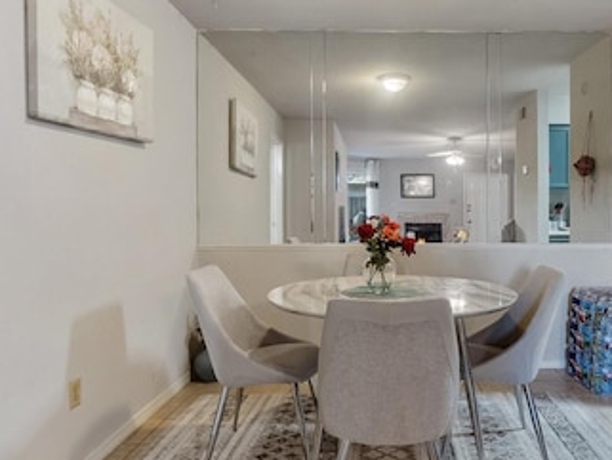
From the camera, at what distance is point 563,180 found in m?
3.81

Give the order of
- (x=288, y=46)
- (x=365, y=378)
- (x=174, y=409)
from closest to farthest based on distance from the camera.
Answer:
(x=365, y=378) → (x=174, y=409) → (x=288, y=46)

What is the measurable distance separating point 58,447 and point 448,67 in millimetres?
3308

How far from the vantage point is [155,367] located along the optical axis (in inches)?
123

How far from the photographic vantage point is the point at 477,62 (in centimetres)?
366

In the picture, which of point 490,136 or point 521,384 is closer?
point 521,384

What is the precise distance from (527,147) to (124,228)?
287 centimetres

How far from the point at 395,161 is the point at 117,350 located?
9.89 feet

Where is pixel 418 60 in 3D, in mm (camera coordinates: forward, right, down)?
(3763, 864, -1278)

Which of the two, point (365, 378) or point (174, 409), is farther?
point (174, 409)

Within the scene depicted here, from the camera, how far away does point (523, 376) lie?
2.04 meters

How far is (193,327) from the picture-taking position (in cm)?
370

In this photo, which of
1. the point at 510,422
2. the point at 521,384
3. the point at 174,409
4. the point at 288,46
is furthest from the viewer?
the point at 288,46

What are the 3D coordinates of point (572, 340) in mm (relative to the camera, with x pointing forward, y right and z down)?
(3298, 1813, 745)

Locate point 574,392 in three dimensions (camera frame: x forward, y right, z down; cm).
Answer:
(302, 167, 100)

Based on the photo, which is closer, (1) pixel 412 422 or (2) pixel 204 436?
(1) pixel 412 422

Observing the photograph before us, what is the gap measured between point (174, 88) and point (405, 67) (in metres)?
1.67

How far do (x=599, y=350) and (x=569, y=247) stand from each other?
769 mm

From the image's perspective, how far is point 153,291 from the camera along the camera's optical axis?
3.09m

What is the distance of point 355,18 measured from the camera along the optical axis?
3367mm

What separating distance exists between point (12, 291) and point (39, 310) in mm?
166

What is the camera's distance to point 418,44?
3.63 meters

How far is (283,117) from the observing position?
4.06m
